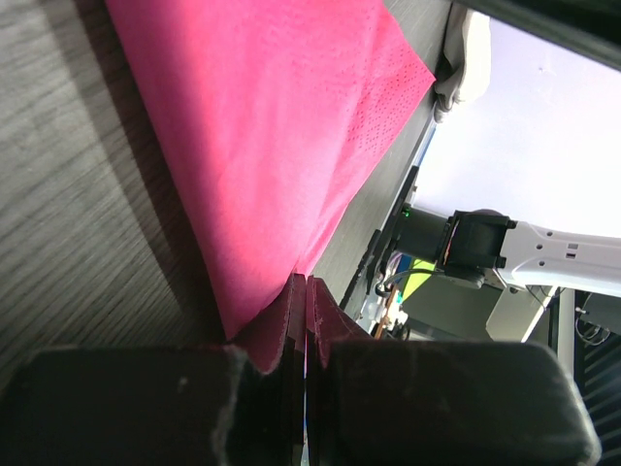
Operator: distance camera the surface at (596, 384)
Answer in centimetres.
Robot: It's 279.3 cm away.
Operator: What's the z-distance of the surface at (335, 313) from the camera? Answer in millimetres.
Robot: It's about 101 mm away.
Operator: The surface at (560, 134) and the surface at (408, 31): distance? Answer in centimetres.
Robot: 55.3 cm
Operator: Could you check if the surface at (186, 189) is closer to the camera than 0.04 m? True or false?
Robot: false
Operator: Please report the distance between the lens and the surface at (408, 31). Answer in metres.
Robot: I'd say 0.218 m.
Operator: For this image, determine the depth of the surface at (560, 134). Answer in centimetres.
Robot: The camera is 63.3 cm from the surface at (560, 134).
